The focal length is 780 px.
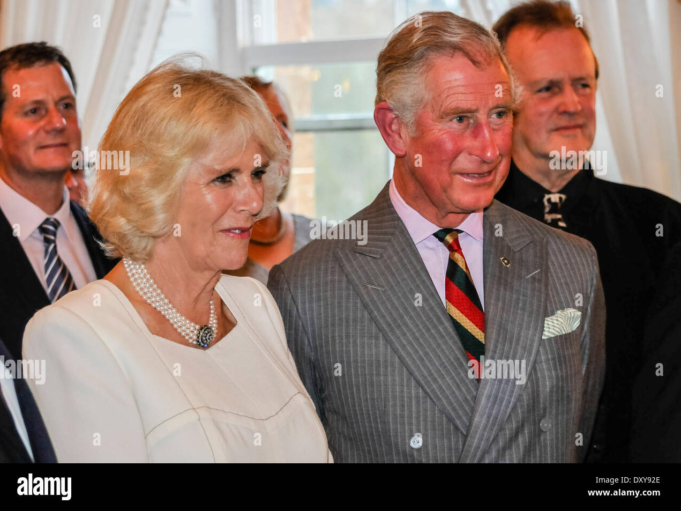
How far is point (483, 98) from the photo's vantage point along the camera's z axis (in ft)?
5.97

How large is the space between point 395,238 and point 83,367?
82 centimetres

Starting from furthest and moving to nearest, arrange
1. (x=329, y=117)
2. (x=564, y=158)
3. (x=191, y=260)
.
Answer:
(x=329, y=117) → (x=564, y=158) → (x=191, y=260)

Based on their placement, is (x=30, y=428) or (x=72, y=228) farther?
(x=72, y=228)

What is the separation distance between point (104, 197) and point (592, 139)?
1.65 meters

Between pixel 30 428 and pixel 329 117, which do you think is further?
pixel 329 117

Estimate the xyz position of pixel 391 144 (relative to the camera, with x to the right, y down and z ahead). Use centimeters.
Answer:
(13, -28, 199)

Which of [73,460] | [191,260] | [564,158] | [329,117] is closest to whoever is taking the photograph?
[73,460]

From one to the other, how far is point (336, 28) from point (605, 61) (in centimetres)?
149

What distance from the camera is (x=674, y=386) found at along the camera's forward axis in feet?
5.64

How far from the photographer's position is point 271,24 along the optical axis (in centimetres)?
455

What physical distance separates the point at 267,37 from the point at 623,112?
6.72ft

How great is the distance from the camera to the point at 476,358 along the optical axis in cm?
184

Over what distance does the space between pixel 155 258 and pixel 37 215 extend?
1162 mm

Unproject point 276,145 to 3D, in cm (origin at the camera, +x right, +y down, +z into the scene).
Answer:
(-15, -26, 184)

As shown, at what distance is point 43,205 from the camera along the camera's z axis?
275cm

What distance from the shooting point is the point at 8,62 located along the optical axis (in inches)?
110

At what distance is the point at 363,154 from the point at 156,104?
9.00 ft

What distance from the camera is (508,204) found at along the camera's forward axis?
256cm

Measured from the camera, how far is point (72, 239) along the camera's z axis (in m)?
2.80

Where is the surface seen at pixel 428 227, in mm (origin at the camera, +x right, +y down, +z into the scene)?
(222, -71, 1964)

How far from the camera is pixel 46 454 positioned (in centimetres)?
151
